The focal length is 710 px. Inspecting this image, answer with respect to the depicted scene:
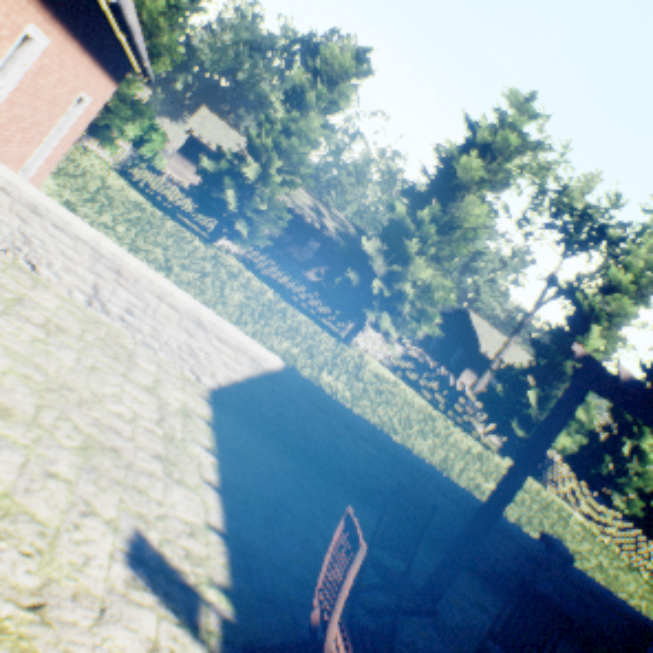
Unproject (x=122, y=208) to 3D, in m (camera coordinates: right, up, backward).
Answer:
(-5.75, 3.45, -19.67)

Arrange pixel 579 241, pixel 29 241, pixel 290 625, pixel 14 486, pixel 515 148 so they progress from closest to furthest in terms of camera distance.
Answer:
pixel 14 486 < pixel 290 625 < pixel 29 241 < pixel 515 148 < pixel 579 241

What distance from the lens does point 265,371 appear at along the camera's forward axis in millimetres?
9716

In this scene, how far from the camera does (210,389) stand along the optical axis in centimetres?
962

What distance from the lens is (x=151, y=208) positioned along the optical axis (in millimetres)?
26038

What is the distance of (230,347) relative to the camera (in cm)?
954

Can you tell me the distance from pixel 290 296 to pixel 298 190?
24686 millimetres

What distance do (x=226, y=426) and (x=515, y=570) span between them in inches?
211

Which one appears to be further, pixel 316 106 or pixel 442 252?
pixel 442 252

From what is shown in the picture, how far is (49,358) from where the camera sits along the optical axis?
22.3ft

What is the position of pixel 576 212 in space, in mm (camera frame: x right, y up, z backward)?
(17998, 8452, -49789)

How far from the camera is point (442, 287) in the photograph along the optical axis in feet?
102

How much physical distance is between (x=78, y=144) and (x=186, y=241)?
902 cm

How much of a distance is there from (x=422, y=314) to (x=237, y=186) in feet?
31.9

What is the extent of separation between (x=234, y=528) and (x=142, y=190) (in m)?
26.5

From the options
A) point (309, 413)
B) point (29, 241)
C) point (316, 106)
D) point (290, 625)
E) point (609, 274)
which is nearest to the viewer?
point (290, 625)

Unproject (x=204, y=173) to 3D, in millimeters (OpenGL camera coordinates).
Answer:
(-5044, 6485, -28526)

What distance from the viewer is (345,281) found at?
30043 millimetres

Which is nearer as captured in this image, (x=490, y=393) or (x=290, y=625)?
(x=290, y=625)

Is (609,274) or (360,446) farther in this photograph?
(609,274)

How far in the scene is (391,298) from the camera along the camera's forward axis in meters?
29.5

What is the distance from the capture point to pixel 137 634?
4247 millimetres

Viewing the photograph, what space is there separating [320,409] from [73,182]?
11.7 metres
